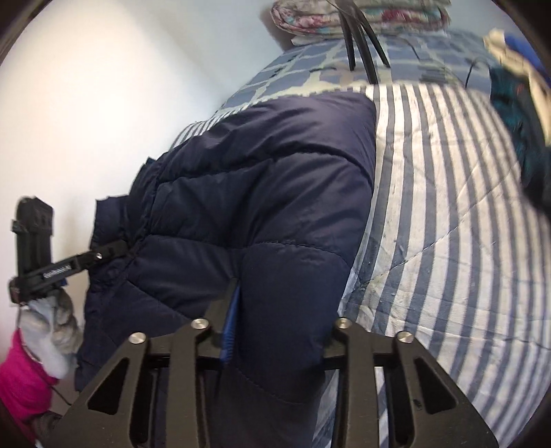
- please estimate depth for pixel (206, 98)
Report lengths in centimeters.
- 50.6 cm
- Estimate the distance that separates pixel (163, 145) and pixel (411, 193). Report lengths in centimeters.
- 51.8 cm
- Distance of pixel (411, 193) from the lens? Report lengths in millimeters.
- 162 mm
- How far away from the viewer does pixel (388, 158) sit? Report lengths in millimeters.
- 193 mm
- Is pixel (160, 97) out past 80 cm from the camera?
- no
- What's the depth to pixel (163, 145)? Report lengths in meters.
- 0.449 m
